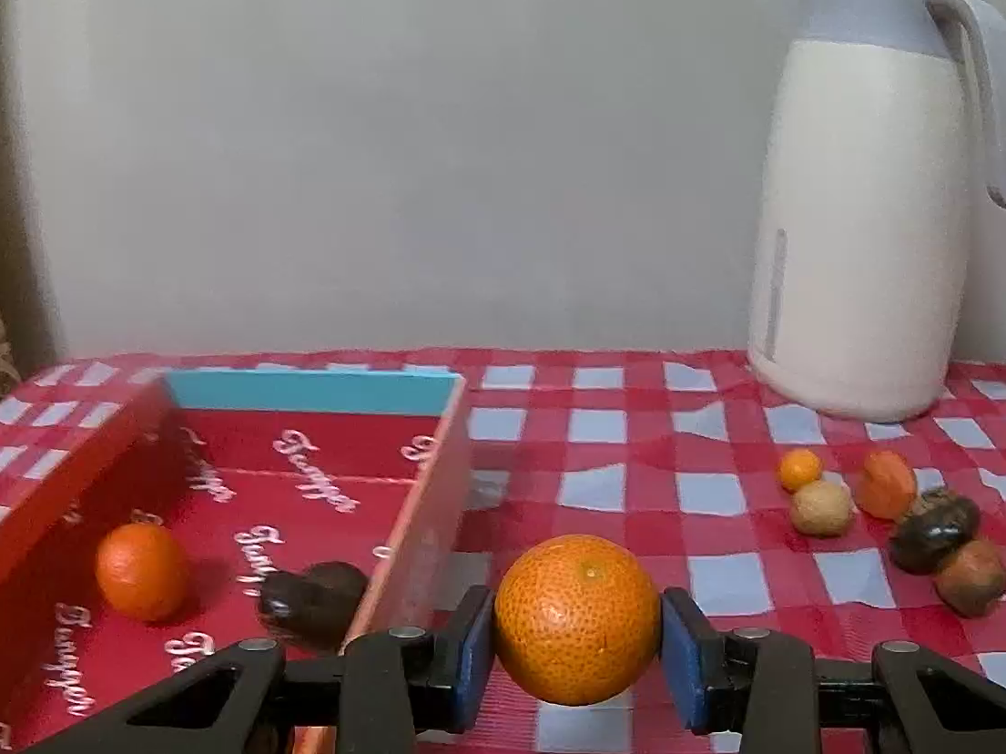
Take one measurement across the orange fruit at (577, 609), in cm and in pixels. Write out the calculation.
Real size ≈ 3.4 cm
Edges: (577, 534), (577, 705)
Apparent size = 705 - 534 = 171 px
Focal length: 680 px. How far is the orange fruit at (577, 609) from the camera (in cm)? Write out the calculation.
Distance from the camera = focal length × real size / apparent size = 680 × 3.4 / 171 = 13.5 cm
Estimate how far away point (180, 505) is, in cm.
30.1
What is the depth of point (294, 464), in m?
0.324
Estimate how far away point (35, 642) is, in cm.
20.4
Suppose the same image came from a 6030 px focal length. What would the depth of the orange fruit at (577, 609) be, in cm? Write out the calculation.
Distance from the camera = focal length × real size / apparent size = 6030 × 3.4 / 171 = 119.9 cm
